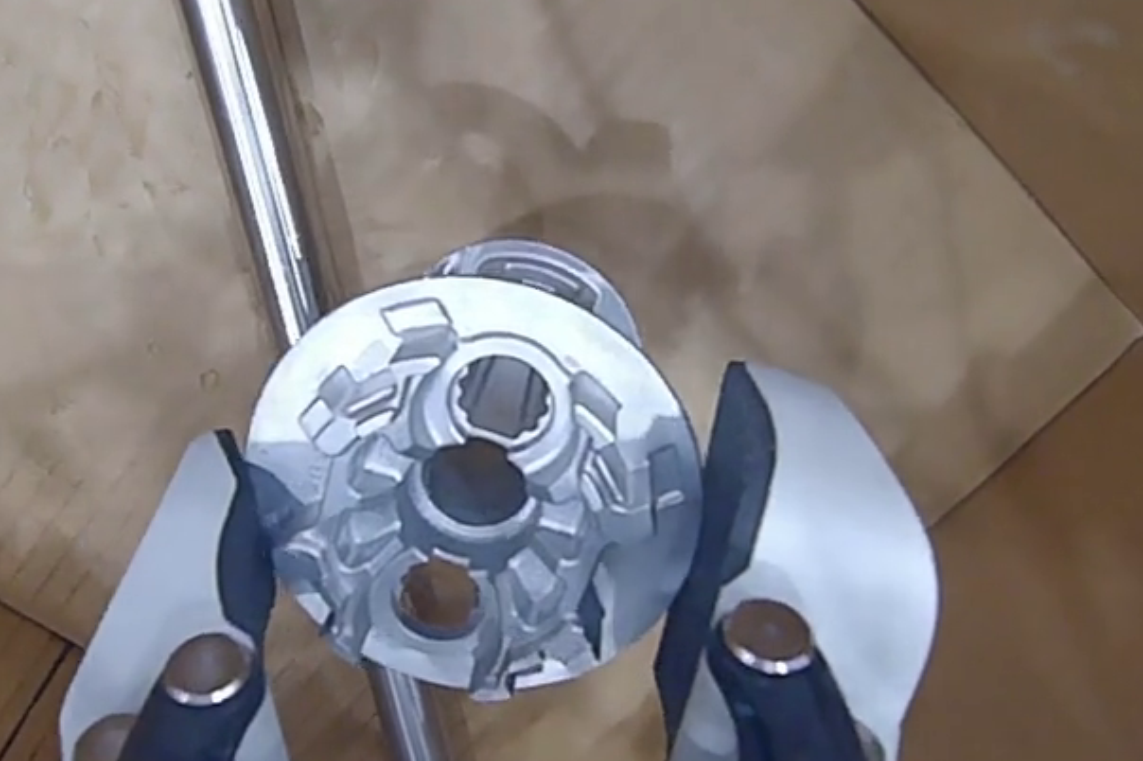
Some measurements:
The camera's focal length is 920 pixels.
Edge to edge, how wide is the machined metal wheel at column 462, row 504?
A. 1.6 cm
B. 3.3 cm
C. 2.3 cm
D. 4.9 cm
D
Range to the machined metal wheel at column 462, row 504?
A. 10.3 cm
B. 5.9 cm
A
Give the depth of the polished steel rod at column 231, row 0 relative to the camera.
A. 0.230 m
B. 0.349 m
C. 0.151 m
C
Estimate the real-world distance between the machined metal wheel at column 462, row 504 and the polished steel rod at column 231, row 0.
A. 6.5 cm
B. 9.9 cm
B
